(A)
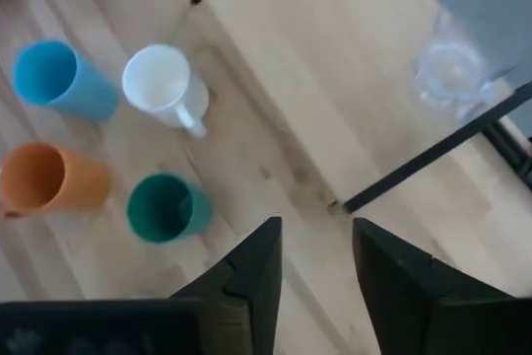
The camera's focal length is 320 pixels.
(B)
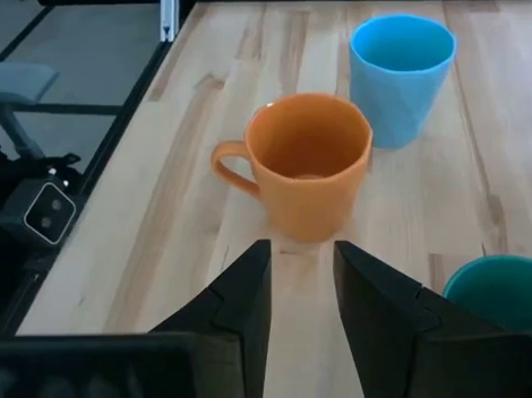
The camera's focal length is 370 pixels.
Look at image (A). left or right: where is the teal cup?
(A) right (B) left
B
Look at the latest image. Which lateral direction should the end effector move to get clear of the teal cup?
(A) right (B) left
B
